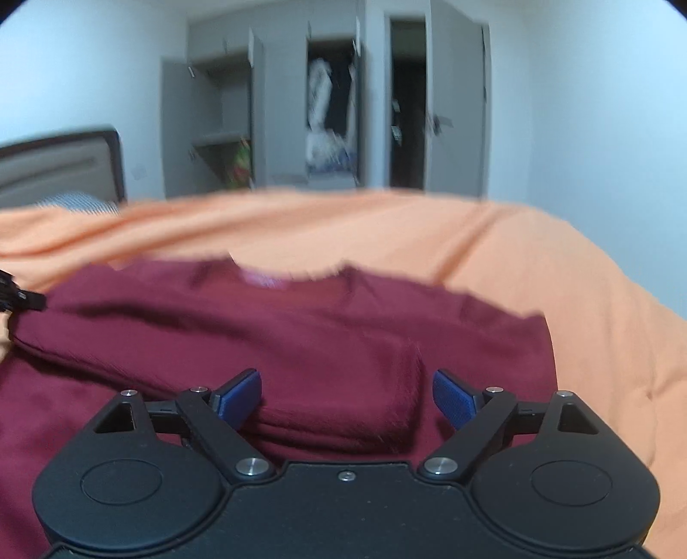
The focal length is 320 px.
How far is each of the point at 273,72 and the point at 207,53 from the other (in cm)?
77.8

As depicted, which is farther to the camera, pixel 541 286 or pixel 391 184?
pixel 391 184

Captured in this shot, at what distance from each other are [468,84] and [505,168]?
2.596 feet

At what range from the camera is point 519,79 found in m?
1.957

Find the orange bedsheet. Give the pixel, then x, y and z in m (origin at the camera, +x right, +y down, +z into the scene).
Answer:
(558, 267), at (0.265, -0.035, 0.337)

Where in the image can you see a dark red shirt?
(326, 327)

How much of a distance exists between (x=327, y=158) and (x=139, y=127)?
1661 millimetres

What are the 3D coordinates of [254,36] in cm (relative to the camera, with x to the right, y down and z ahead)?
(-72.4, -202.3, 183.0)

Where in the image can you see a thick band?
(344, 413)

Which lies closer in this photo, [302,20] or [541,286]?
[541,286]

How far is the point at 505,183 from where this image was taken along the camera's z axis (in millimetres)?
2404

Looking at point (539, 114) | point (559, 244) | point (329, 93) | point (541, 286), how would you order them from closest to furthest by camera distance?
point (541, 286) → point (559, 244) → point (539, 114) → point (329, 93)

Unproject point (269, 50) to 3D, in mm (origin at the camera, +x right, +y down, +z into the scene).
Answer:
(-668, -2118, 2135)

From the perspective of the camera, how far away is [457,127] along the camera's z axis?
1993 millimetres

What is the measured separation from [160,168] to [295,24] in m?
1.736

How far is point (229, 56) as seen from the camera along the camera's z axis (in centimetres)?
224.9

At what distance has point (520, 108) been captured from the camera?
2.079 m

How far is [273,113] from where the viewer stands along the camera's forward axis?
2409 millimetres

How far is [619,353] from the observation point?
0.618ft

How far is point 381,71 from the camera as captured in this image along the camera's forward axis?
2156 millimetres
